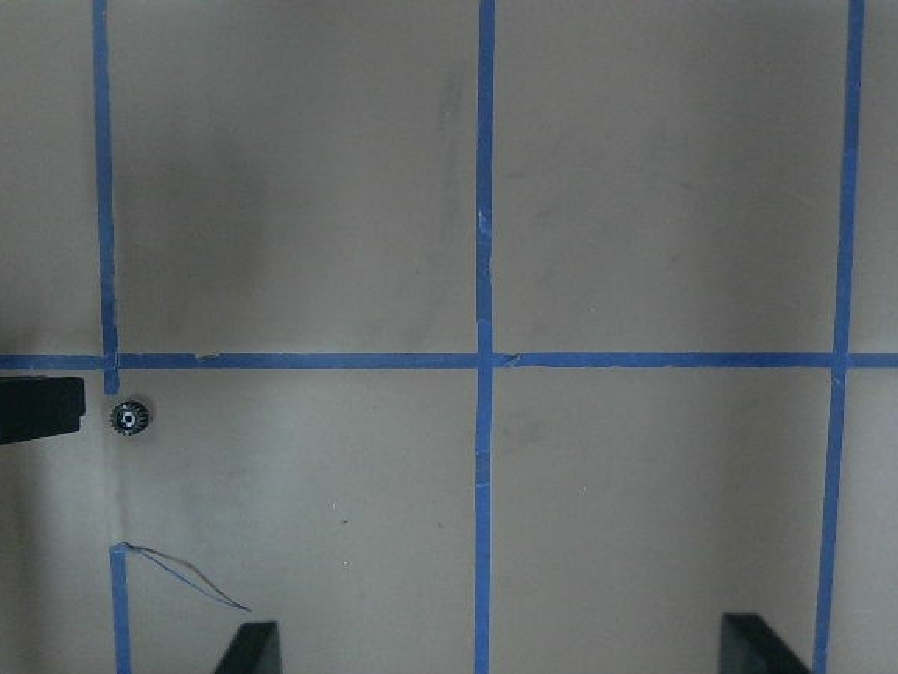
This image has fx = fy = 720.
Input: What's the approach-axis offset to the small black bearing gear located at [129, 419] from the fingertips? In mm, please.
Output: Ignoring sideways offset, the small black bearing gear located at [129, 419] is ahead of the fingertips along the gripper's axis by 315 mm.
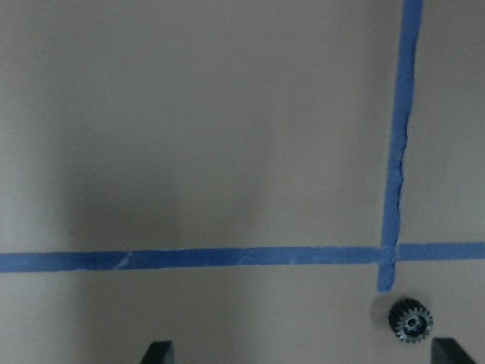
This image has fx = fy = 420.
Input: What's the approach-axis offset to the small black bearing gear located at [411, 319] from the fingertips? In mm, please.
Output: Ignoring sideways offset, the small black bearing gear located at [411, 319] is ahead of the fingertips along the gripper's axis by 70 mm.
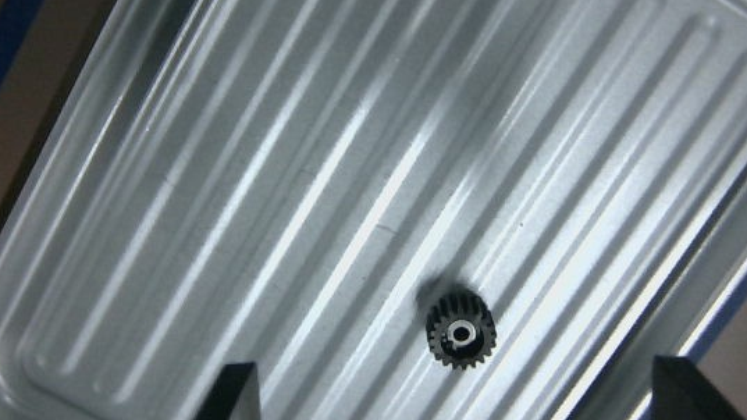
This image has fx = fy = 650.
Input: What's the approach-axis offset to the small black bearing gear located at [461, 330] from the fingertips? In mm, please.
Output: Ignoring sideways offset, the small black bearing gear located at [461, 330] is ahead of the fingertips along the gripper's axis by 43 mm.
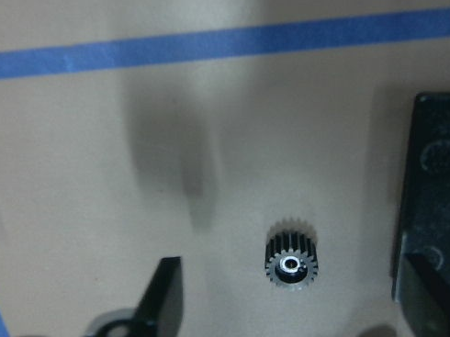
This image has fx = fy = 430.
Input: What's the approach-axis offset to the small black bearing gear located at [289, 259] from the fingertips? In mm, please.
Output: Ignoring sideways offset, the small black bearing gear located at [289, 259] is ahead of the fingertips along the gripper's axis by 14 mm.
